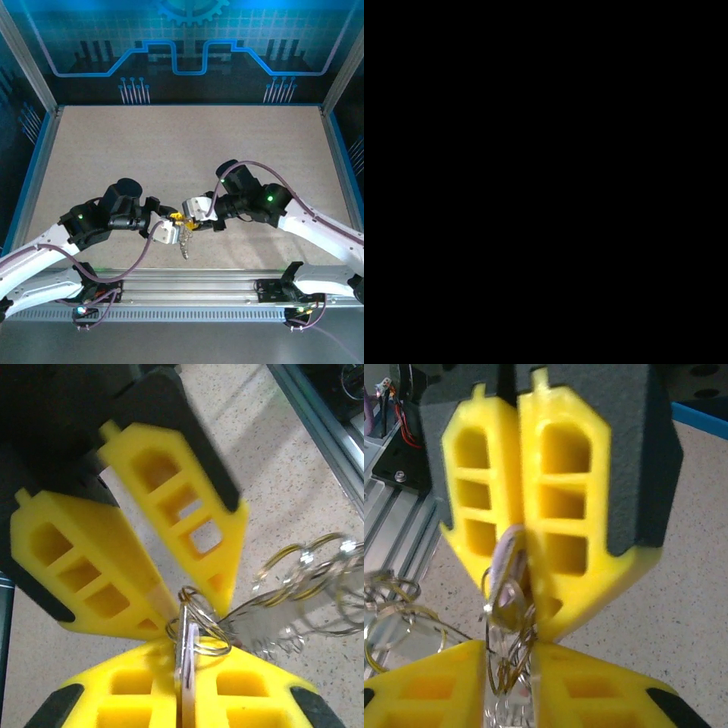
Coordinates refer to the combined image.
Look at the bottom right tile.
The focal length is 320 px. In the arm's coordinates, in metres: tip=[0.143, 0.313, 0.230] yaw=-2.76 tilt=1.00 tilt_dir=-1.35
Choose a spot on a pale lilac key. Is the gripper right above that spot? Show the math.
Pale lilac key: at (509, 555)
Going straight down, the gripper lands at: (447, 698)
Gap right in the image ~ -0.007 m, ignoring height (the point only appears right of the landing spot because of the viewpoint)
Gap up in the image ~ 0.017 m
Image right, in the arm's axes = (cos(yaw), sin(yaw)) = (cos(-2.76), sin(-2.76)) = (-0.928, -0.372)
Image up, in the arm's axes = (-sin(yaw), cos(yaw)) = (0.372, -0.928)
Move = gap right * image right + gap up * image up = -0.007 * (-0.928, -0.372) + 0.017 * (0.372, -0.928) = (0.013, -0.013) m
New position = tip + move = (0.143, 0.313) + (0.013, -0.013) = (0.156, 0.300) m
Length of the move = sqrt(0.013**2 + (-0.013)**2) = 0.018 m
Lined up (within 0.02 m)? 0.018 < 0.02, so yes
